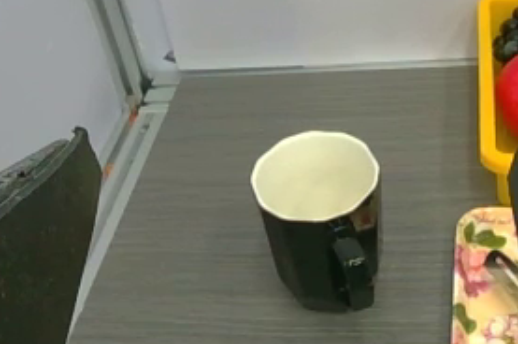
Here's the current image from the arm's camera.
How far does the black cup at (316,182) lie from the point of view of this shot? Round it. 52 centimetres
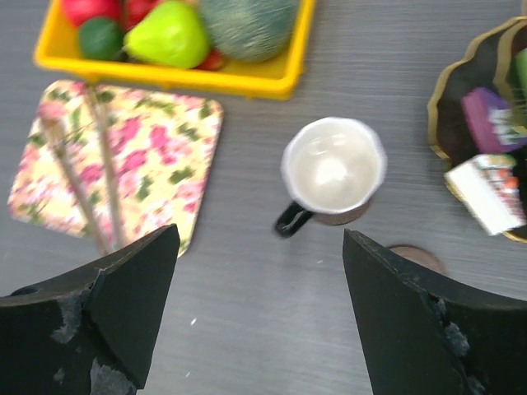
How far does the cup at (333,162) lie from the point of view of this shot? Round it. 30 centimetres
